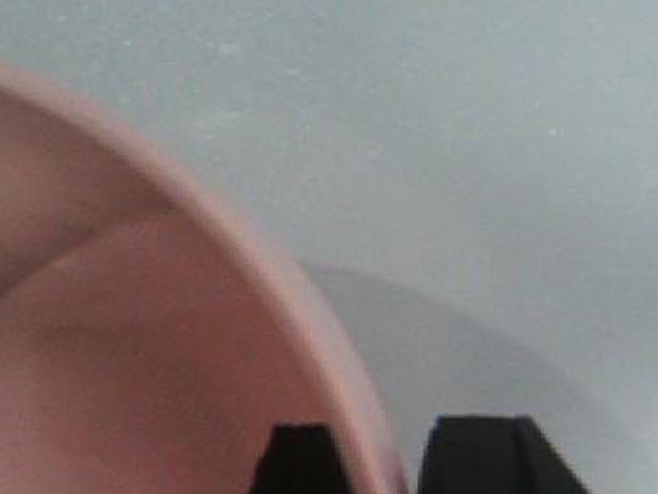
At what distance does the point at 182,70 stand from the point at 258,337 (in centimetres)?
6.2

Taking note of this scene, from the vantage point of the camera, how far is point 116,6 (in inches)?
7.11

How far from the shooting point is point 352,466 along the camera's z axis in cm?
10.1

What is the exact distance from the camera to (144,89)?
18.1 centimetres

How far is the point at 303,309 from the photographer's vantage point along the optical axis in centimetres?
16.7

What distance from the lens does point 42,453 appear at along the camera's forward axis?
0.509 ft

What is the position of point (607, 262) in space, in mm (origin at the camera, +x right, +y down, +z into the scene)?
(50, 3, 166)

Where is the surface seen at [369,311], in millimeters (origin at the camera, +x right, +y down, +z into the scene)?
(8, 12, 176)

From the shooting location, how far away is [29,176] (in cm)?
13.8

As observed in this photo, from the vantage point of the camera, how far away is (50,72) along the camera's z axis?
183 mm

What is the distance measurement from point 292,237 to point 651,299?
67 mm

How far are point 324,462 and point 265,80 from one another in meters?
0.094

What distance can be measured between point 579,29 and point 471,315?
0.181 ft

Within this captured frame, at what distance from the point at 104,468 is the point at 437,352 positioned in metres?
0.062

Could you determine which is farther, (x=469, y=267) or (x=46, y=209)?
(x=469, y=267)

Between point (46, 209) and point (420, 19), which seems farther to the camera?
point (420, 19)

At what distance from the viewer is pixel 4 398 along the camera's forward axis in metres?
0.156

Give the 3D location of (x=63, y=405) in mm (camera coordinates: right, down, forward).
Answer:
(-43, 26, 154)

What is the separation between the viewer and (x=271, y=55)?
0.579 ft

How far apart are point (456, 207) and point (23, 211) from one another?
0.075m

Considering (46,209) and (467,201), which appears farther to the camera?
(467,201)
